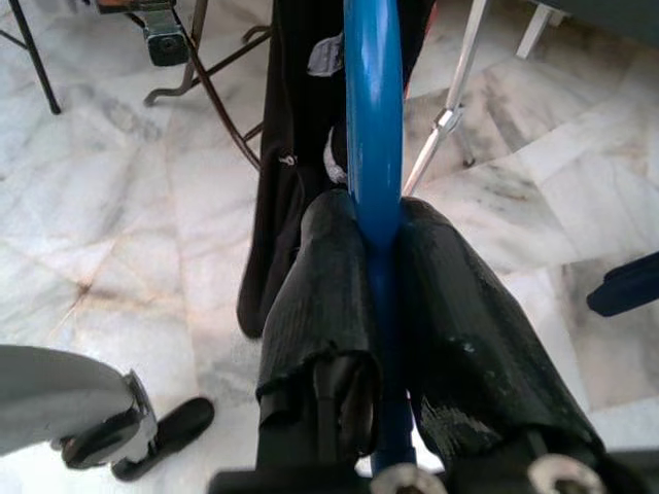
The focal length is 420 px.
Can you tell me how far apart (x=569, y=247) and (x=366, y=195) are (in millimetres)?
1115

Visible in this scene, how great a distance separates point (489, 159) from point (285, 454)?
124.1cm

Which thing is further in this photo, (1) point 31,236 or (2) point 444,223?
(1) point 31,236

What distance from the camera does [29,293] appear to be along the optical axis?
91.7 cm

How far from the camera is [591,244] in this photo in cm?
103.1

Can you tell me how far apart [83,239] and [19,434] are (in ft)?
2.52

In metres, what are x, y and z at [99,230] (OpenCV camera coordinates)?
(-0.573, -0.027, 1.014)

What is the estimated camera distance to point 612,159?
3.929 feet

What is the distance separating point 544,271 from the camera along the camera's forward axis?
0.98m

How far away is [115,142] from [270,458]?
131.1cm

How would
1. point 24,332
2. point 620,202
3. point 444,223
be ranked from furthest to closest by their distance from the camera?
point 620,202, point 24,332, point 444,223

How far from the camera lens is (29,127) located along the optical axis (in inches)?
47.39

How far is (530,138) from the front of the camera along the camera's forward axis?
1.24 m

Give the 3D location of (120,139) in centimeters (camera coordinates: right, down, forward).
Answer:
(-60.8, -29.2, 118.7)

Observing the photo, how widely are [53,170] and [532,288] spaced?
1.27 meters

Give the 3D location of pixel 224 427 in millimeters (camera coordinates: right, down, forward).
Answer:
(-203, 352, 778)

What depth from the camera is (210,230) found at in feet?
3.36

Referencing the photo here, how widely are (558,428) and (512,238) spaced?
1.06m

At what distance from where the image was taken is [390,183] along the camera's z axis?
73 millimetres

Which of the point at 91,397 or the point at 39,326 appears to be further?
the point at 39,326

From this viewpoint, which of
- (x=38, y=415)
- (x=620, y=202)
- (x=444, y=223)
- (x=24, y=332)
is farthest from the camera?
(x=620, y=202)

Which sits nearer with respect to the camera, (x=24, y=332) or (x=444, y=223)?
(x=444, y=223)

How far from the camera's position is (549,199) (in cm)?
111.0
